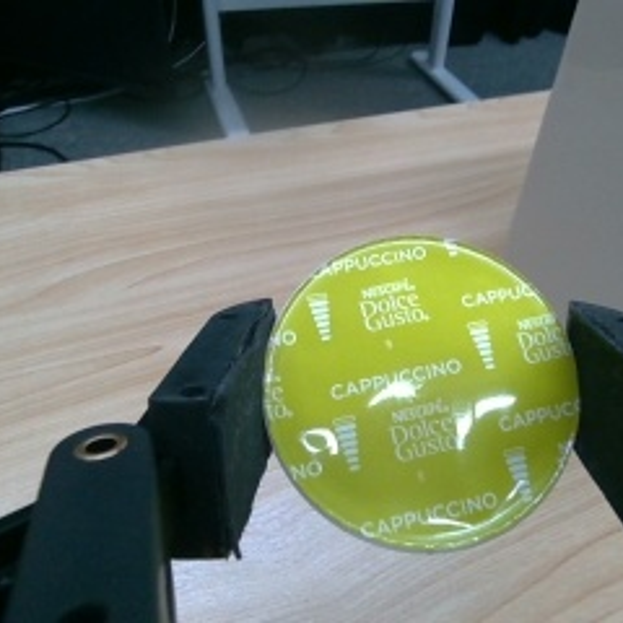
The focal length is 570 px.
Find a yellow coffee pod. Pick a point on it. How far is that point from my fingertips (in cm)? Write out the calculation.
Where the fingertips would meet: at (411, 349), depth ≈ 11.4 cm
Yellow coffee pod: at (421, 377), depth ≈ 7.9 cm
Forward = object depth − fingertip depth = 7.9 − 11.4 = -3.5 cm
Right of the fingertips ≈ -0.2 cm
Down from the fingertips ≈ 0.2 cm
Total distance = √(forward² + right² + down²) = √((-3.5)² + (-0.2)² + 0.2²) = 3.5 cm
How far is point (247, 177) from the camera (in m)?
0.37
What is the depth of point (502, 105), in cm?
46.4
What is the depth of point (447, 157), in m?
0.40
